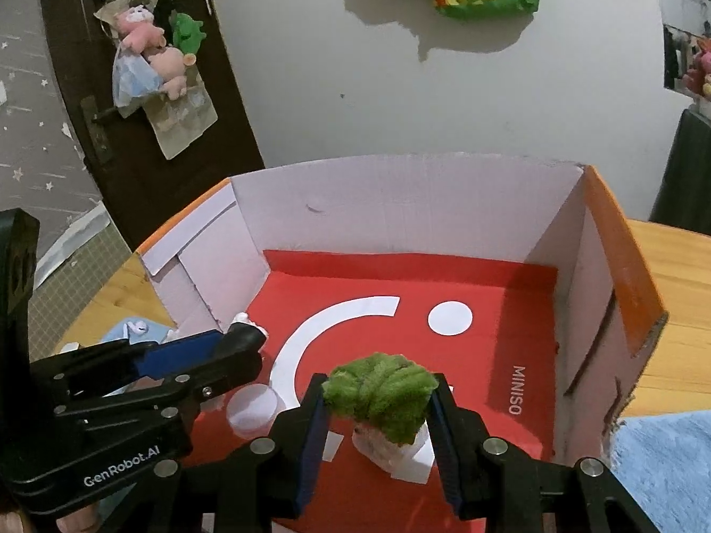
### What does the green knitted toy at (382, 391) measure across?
3.4 cm

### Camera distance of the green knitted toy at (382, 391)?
10.2 cm

